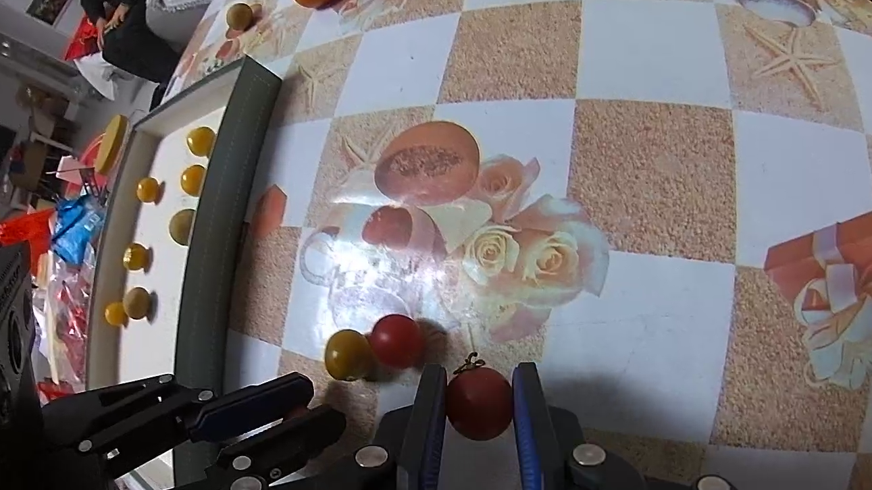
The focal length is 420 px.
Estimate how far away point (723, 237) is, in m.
0.129
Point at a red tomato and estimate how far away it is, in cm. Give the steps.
Pixel: (394, 341)
Edges: (387, 315), (406, 367)
Apparent size = sqrt((406 - 387)^2 + (367 - 315)^2) = 55 px
Physical size ≈ 2.1 cm
Depth = focal length * physical size / apparent size = 420 * 2.1 / 55 = 16.0 cm
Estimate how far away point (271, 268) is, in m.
0.209
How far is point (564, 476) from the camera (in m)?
0.075
